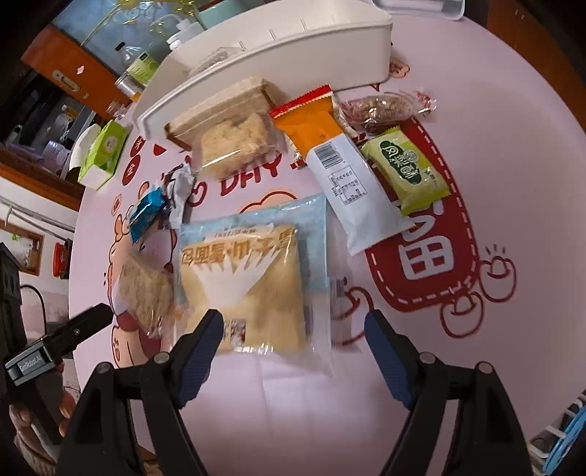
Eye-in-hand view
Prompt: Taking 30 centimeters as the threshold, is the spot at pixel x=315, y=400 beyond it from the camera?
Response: Nope.

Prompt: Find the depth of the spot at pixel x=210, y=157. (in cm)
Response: 19.2 centimeters.

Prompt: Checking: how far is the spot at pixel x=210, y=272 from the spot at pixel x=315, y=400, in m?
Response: Best guess: 0.129 meters.

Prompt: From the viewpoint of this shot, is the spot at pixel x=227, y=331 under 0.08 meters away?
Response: Nope.

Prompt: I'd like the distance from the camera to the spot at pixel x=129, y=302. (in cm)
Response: The spot at pixel x=129, y=302 sits about 19.2 centimeters away.

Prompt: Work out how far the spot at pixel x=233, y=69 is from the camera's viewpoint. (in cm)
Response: That's 15.1 centimeters.

